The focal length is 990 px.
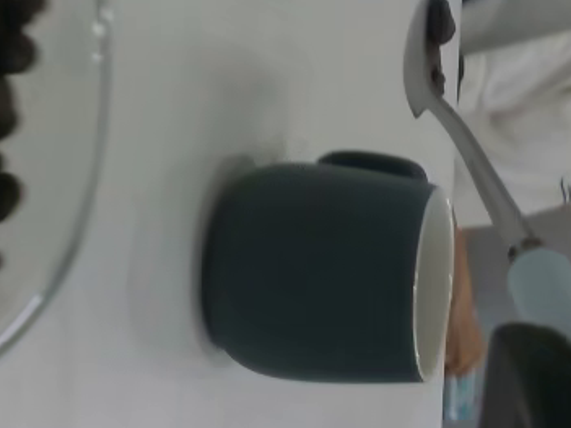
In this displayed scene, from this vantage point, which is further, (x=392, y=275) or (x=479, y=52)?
(x=479, y=52)

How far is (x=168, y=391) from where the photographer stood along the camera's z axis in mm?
396

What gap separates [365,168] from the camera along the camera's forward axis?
47.3 centimetres

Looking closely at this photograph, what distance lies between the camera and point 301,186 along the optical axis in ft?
1.352

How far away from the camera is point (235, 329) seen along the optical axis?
401 mm

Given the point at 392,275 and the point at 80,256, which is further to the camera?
the point at 392,275

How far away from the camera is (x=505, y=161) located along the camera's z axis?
1302 mm

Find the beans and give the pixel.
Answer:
(441, 39)

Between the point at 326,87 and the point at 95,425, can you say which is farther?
the point at 326,87

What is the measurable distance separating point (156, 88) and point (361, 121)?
29.1 centimetres

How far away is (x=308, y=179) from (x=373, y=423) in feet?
1.159

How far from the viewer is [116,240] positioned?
0.349 m

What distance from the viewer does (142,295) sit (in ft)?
1.213

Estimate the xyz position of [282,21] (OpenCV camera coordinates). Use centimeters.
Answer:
(-0.2, -9.6, 49.4)

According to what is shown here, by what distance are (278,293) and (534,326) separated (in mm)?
264

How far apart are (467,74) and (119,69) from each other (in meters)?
0.891

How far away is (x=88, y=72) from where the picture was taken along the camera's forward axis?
0.324 meters

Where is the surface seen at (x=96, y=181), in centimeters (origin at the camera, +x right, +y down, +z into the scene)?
(-6.4, -1.1, 33.3)
